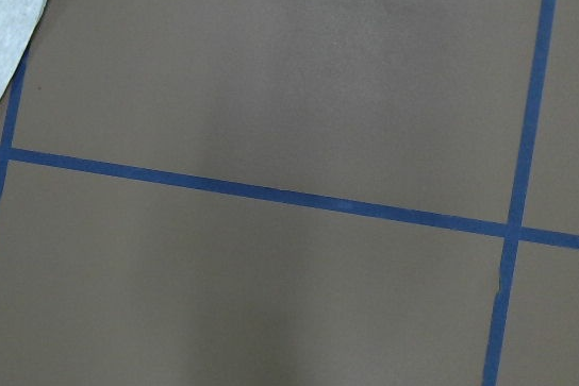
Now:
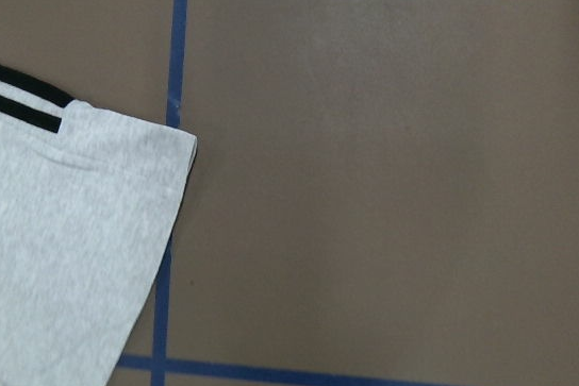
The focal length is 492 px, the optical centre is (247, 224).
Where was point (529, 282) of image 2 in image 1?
[298, 102]
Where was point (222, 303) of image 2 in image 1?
[61, 105]
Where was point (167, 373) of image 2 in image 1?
[10, 160]
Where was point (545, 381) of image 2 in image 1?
[301, 181]
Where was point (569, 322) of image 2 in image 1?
[325, 136]
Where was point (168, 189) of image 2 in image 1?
[28, 8]
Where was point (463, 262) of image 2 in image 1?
[250, 83]
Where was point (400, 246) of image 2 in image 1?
[205, 68]
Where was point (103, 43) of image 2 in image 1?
out of view
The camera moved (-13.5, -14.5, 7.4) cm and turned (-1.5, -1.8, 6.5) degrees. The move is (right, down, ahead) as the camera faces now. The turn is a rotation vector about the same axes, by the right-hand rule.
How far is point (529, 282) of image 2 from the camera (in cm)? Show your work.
Match in image 1: (298, 102)
Lens distortion: small
Corrected for the turn = (298, 102) rotated by (1.5, 1.8, -6.5) degrees = (299, 82)
Disparity in x = 299 - 529 = -230 px
Pixels from centre = 299 - 247 = 52 px
Depth = (focal length × move right - pixels from centre × move ahead) / disparity = (492 × (-13.5) - 52 × 7.4) / (-230) = (-6642 - 384.8) / (-230) = -7026.8 / (-230) = 30.6 cm
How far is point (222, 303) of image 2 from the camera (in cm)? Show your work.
Match in image 1: (61, 105)
Lens distortion: small
Corrected for the turn = (61, 105) rotated by (1.5, 1.8, -6.5) degrees = (64, 114)
Disparity in y = 114 - 303 = -189 px
Pixels from centre = 114 - 224 = -110 px
Depth = (focal length × move down - pixels from centre × move ahead) / disparity = (492 × (-14.5) - (-110) × 7.4) / (-189) = (-7134 - (-814)) / (-189) = -6320 / (-189) = 33.4 cm
